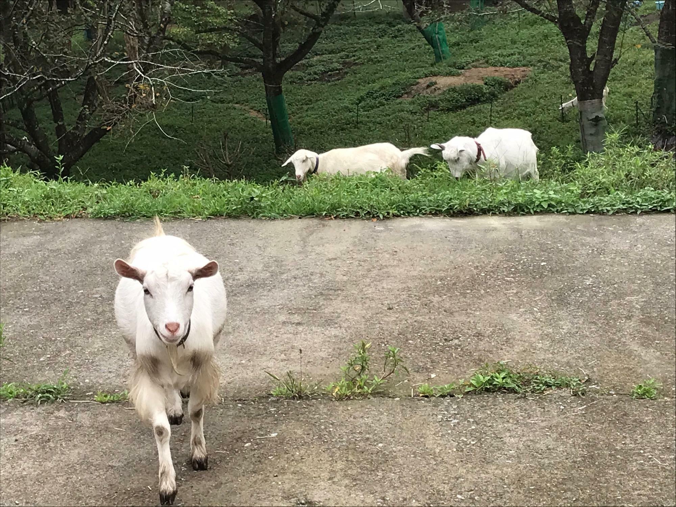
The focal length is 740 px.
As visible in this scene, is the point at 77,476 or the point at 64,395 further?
the point at 64,395

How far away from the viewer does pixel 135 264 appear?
11.8 ft

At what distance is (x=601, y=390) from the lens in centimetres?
434

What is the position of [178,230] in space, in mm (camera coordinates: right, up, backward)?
(-1508, 222, -7016)

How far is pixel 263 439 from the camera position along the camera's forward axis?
13.0ft

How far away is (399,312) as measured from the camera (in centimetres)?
535

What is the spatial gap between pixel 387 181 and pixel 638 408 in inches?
181

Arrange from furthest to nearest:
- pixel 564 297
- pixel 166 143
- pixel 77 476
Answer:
pixel 166 143 > pixel 564 297 > pixel 77 476

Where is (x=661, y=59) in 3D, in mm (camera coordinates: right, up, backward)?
(5487, 3295, -12586)

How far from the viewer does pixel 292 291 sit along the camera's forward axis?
5691 mm

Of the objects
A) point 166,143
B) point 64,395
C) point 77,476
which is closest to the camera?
point 77,476

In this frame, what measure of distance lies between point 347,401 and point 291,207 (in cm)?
333

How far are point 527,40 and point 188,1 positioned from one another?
11398mm

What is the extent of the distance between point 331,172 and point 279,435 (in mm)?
7099

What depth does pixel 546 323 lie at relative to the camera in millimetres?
5109

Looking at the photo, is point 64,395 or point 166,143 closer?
point 64,395

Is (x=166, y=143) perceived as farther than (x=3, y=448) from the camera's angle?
Yes

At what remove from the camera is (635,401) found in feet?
13.9

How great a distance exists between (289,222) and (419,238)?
4.29ft

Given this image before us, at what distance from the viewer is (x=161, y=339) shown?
3201mm

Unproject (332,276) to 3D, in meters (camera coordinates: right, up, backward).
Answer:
(-0.05, -0.19, -5.93)

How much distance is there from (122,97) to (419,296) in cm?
980

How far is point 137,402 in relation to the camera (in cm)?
346
